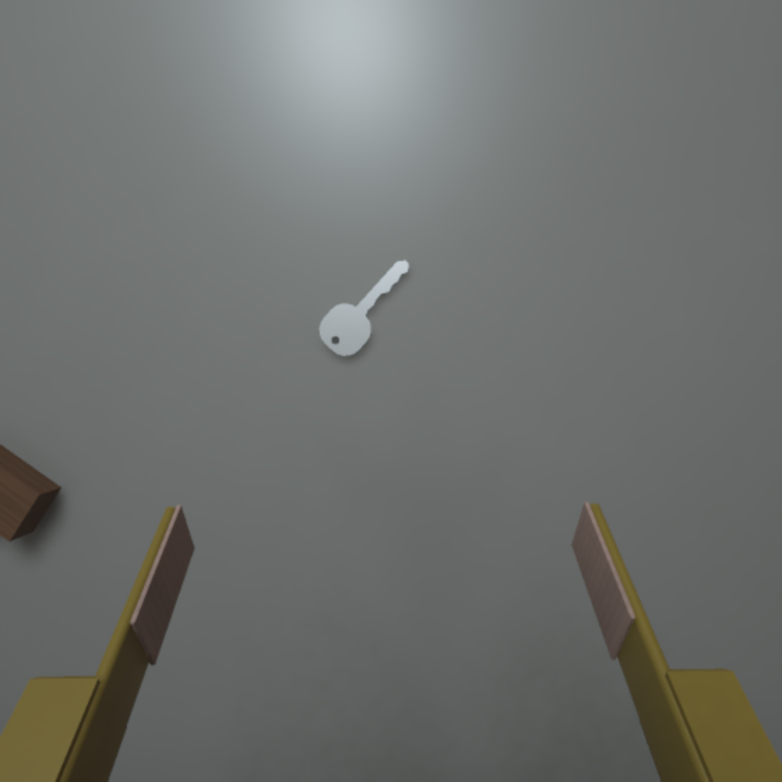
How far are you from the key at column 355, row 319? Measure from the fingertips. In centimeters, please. ~13.1 centimeters
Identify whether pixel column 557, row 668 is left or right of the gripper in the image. Right
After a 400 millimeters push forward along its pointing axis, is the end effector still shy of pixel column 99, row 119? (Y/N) N
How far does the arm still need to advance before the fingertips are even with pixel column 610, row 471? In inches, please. ~3.3 inches
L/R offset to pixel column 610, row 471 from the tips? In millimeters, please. Right 107 millimeters
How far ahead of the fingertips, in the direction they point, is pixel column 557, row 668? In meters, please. ~0.034 meters
